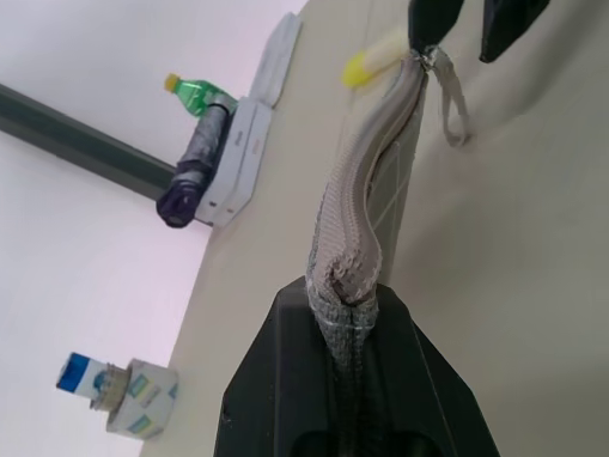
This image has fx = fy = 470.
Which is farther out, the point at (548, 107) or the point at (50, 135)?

The point at (50, 135), by depth.

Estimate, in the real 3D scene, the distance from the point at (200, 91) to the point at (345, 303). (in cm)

It comes to 71.0 cm.

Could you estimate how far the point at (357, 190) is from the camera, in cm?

Maybe 8.2 cm.

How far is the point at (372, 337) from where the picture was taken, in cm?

The depth is 6.8 cm.

